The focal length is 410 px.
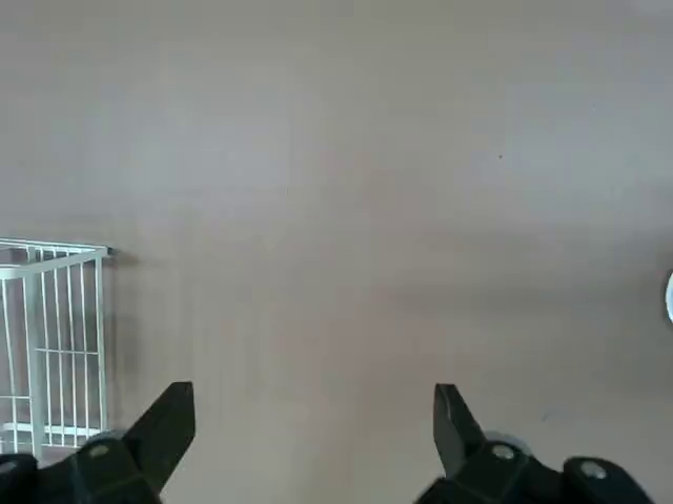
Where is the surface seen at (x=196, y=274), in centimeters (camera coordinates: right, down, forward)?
(-21.1, 2.5, 60.4)

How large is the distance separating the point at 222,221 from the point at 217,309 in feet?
0.435

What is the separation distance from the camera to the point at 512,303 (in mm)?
595

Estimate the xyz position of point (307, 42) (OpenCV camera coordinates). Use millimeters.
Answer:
(-42, -296, 556)

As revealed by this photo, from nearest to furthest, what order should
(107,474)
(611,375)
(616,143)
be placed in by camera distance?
(107,474), (616,143), (611,375)

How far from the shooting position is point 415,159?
572mm

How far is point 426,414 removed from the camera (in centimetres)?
62.1

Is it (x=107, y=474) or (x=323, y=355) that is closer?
(x=107, y=474)

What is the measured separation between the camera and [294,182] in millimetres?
582

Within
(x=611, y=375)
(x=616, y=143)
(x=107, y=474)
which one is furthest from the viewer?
(x=611, y=375)

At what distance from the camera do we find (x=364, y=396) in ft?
2.038

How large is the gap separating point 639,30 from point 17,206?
907 millimetres

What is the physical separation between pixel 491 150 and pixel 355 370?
0.374 m

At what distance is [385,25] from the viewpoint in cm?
54.9

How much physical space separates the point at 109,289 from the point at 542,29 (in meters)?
0.716

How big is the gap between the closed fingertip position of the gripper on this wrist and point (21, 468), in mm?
90

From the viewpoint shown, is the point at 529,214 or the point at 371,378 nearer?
the point at 529,214

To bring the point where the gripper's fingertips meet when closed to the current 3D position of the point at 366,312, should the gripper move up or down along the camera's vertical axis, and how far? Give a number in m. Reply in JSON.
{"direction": "down", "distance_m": 0.030}

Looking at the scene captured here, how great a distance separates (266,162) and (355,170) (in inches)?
5.02

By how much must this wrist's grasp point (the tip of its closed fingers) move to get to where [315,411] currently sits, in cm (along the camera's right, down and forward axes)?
(-2.6, 18.6, 47.1)

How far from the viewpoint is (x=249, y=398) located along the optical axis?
0.628 metres

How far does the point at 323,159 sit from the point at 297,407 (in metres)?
0.377

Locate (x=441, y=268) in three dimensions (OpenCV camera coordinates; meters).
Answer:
(0.149, 0.015, 0.592)

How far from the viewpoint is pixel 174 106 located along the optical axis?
1.879 feet

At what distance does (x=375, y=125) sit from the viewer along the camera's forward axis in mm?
568

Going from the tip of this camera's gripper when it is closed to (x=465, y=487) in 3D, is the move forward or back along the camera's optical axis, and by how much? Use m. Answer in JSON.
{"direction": "back", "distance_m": 0.078}

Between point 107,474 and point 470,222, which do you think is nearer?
point 107,474
